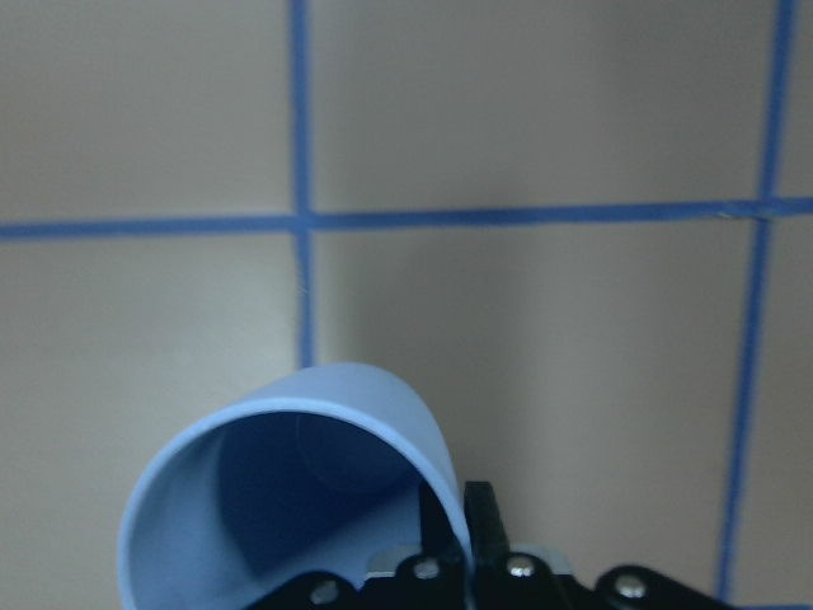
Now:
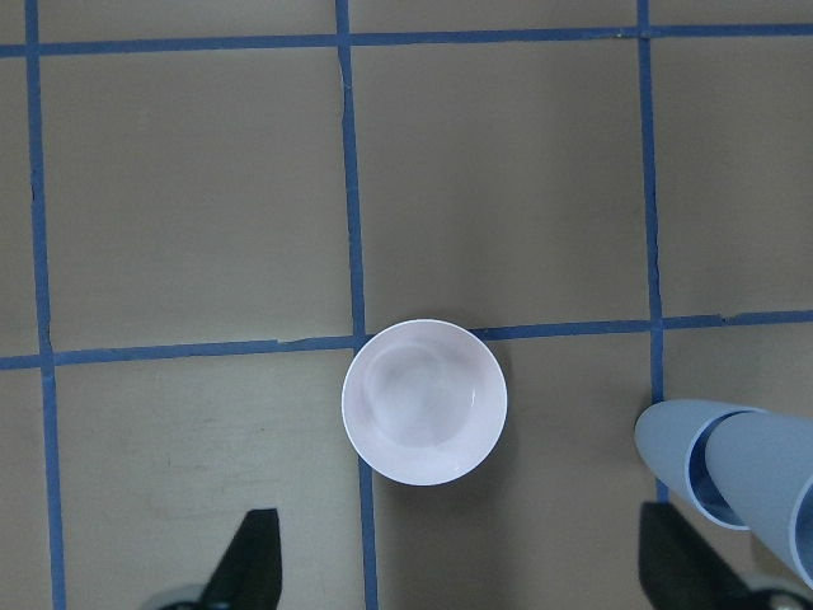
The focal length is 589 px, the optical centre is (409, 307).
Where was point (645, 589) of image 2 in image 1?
on the gripper
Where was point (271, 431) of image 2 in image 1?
out of view
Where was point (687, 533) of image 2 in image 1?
on the gripper
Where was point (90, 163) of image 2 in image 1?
out of view
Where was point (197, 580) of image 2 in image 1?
out of view
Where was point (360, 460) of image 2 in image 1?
out of view
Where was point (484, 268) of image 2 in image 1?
hidden
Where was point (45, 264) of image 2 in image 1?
out of view
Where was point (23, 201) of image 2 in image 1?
out of view
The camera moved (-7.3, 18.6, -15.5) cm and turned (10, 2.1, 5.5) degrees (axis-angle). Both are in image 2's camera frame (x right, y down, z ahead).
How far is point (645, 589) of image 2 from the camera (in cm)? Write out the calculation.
Same point in image 1: it moves with the camera, so can't triangulate
Depth by eye ≈ 14.4 cm
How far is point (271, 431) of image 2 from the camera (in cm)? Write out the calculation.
Same point in image 1: out of view, so can't triangulate
Depth by eye ≈ 46.4 cm
